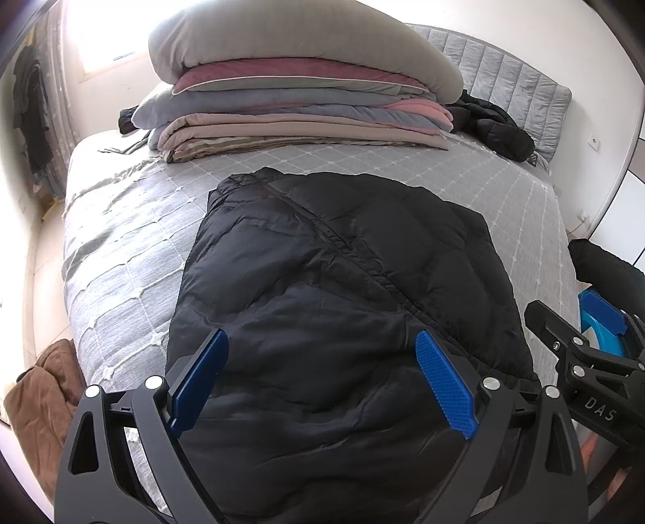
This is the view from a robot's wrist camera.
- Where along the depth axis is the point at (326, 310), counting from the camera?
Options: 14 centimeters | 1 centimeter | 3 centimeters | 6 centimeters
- 14 centimeters
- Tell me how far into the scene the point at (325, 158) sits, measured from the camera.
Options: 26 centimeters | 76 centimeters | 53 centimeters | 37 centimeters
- 53 centimeters
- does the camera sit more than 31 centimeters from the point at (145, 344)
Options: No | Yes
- No
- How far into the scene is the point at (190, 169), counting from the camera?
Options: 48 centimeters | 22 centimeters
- 48 centimeters
